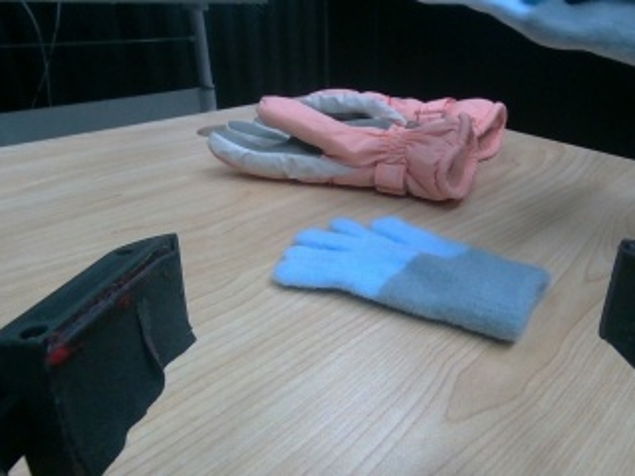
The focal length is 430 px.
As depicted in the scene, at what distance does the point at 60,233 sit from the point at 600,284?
0.32 meters

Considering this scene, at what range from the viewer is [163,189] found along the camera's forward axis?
340mm

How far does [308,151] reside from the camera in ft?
1.09

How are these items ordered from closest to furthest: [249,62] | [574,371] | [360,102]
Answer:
[574,371] < [360,102] < [249,62]

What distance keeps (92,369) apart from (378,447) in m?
0.11

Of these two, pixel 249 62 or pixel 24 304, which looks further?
pixel 249 62

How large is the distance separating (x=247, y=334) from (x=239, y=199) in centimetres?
14.9

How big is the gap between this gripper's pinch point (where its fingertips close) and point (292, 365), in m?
0.09

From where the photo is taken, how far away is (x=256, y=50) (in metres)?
2.11

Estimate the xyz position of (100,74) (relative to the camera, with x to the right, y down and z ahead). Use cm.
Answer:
(-92.4, -70.1, 191.8)

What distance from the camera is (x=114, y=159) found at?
1.320 ft

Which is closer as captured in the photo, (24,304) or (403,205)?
(24,304)

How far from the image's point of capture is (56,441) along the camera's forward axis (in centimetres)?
6.1

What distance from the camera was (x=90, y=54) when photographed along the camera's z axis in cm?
187.7

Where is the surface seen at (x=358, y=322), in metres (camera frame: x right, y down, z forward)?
(0.019, 0.039, 0.200)

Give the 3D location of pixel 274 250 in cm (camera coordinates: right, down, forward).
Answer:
(-2.4, 0.8, 25.7)

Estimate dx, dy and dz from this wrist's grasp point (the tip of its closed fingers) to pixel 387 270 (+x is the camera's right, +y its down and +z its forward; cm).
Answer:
(1.6, 0.9, 10.1)

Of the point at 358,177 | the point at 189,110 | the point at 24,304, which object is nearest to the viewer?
the point at 24,304

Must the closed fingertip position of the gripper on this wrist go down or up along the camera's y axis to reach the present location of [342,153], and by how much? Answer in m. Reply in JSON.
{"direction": "up", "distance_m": 0.069}

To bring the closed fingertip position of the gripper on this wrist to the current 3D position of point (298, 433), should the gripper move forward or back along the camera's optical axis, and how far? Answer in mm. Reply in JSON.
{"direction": "forward", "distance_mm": 38}

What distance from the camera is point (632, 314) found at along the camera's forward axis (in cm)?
8.1

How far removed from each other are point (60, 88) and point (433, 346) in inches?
84.66

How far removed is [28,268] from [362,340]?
0.19 m

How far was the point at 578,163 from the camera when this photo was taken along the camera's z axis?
38.1 cm

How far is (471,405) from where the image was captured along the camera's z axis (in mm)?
156

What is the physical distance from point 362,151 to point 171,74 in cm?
197.6

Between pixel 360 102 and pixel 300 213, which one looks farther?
pixel 360 102
